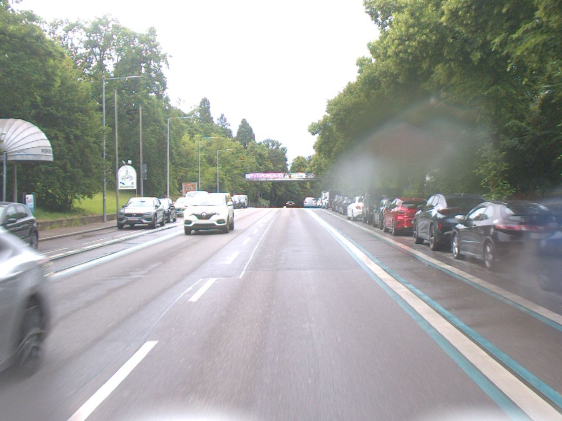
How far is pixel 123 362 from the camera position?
22.3 ft

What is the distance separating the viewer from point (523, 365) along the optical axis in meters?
6.48

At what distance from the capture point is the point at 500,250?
14.5 m

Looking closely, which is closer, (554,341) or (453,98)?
(554,341)

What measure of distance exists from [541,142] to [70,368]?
35.0 metres

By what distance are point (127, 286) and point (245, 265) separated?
3.86 m

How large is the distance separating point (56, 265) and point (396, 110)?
1346 inches

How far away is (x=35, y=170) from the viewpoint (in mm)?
36943

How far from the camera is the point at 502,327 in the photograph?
8.29m

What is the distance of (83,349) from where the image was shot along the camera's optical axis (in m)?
7.43

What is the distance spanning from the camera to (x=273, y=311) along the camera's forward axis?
9635 mm

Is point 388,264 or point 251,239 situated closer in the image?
point 388,264

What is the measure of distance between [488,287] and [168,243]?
1432cm

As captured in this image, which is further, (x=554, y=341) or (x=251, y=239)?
(x=251, y=239)

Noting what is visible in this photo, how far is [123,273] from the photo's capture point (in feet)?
49.2

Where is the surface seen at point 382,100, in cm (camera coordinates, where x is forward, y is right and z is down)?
(3909, 563, -581)

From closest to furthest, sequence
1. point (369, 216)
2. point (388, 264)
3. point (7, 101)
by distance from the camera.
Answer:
point (388, 264) → point (7, 101) → point (369, 216)

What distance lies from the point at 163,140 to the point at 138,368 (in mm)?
72335

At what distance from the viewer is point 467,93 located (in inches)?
1051

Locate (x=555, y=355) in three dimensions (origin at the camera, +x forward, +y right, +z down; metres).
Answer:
(6.83, 2.69, 1.36)

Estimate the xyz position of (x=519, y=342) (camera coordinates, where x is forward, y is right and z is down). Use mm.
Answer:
(7422, 2533, 1334)

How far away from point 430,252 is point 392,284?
663cm

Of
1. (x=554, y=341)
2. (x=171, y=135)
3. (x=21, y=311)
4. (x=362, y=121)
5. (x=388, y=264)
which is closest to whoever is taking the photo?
(x=21, y=311)
